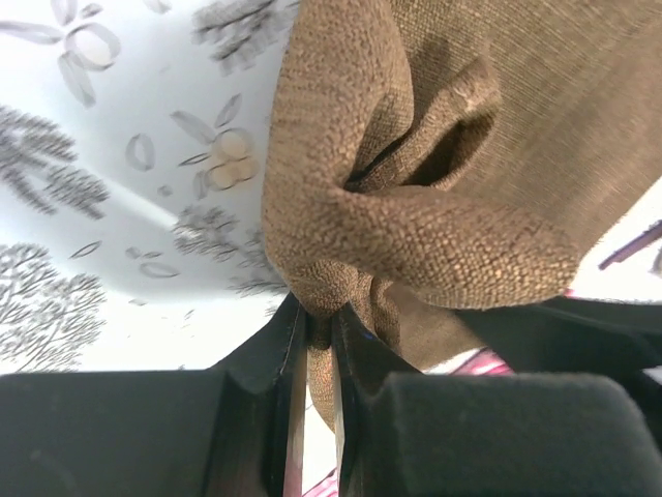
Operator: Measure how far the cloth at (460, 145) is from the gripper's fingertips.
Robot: Straight-line range from the fingertips to the cloth at (460, 145): 7.3 cm.
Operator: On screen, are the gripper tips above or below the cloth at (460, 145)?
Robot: In the picture, the gripper tips are below the cloth at (460, 145).
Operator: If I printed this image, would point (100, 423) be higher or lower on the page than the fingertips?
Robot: Point (100, 423) is lower in the image.
